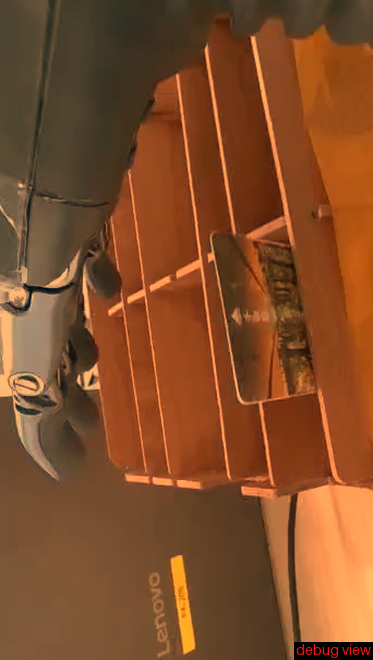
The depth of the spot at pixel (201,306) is 26.6 cm.
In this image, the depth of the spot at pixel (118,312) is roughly 29.0 cm.
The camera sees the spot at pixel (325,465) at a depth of 18.6 cm.
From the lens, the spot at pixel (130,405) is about 28.9 cm away.
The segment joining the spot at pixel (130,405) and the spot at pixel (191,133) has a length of 15.6 cm.
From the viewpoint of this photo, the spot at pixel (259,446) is 21.5 cm away.
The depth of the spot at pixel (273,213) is 20.2 cm.
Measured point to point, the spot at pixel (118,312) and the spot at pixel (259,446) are 12.4 cm apart.
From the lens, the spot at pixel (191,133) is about 22.5 cm away.
